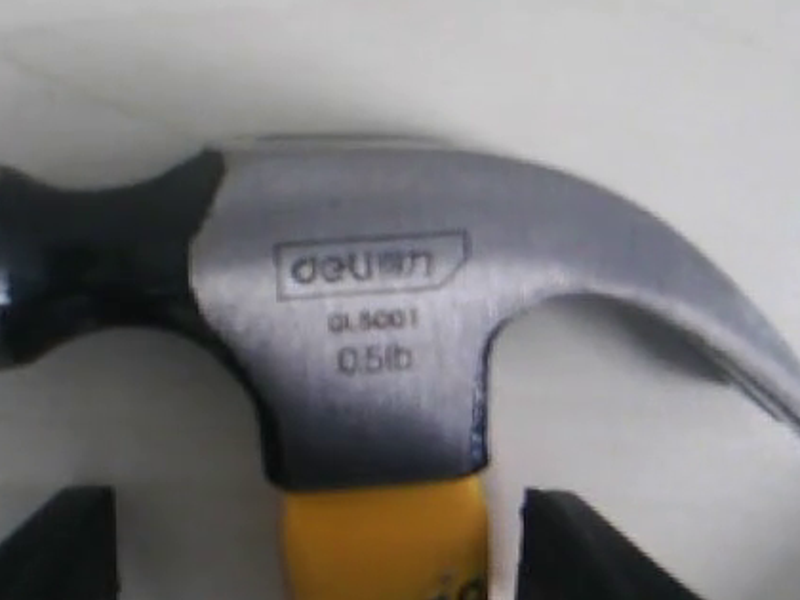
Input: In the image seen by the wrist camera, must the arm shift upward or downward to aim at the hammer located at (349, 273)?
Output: up
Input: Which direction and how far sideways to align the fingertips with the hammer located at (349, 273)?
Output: right by 2 millimeters
